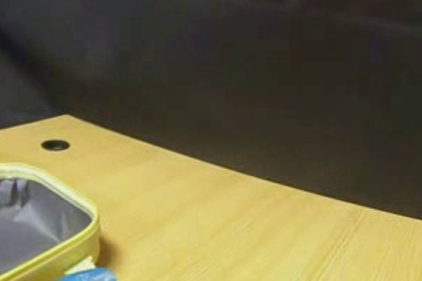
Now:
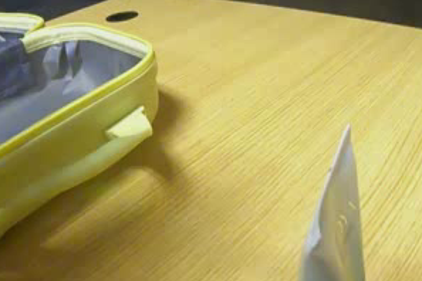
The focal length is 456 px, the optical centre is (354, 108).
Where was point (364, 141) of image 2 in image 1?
out of view
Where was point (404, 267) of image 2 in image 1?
out of view
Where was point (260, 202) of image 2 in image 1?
out of view
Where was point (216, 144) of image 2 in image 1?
out of view
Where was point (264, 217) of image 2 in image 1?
out of view
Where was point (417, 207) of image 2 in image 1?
out of view
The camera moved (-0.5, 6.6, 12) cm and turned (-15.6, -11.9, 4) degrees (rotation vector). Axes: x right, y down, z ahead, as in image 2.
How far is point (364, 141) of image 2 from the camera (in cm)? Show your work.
In image 1: out of view, so can't triangulate
Estimated depth ≈ 34.7 cm
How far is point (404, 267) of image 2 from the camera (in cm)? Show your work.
In image 1: out of view, so can't triangulate
Estimated depth ≈ 23.5 cm
